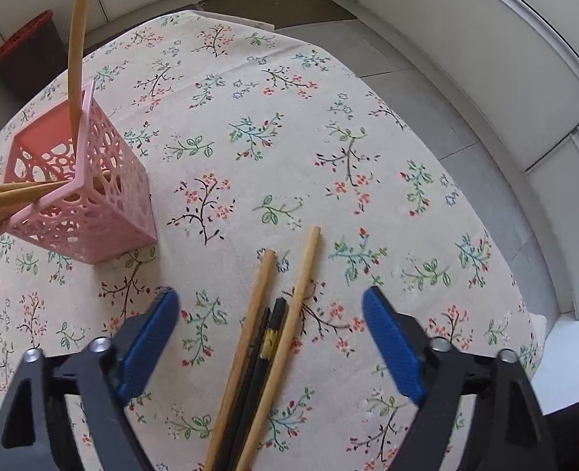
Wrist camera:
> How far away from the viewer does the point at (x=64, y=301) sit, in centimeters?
16.0 centimeters
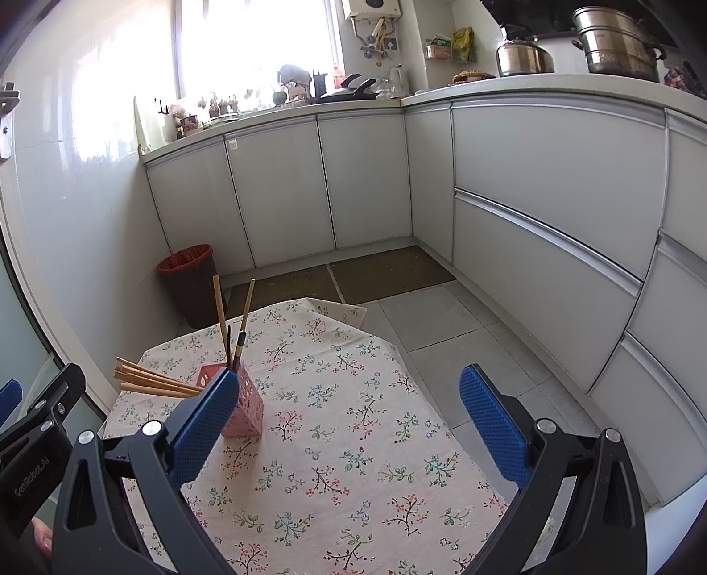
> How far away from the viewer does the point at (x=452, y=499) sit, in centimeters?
24.1 centimeters
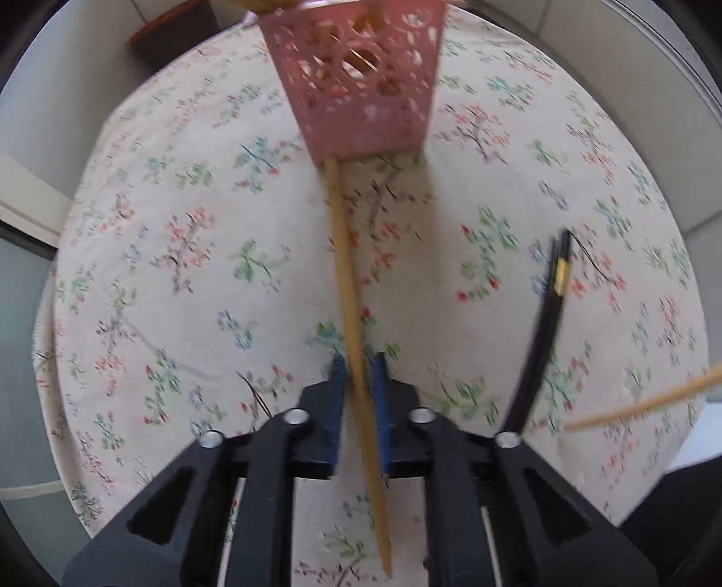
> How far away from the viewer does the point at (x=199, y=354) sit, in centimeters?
13.1 centimeters
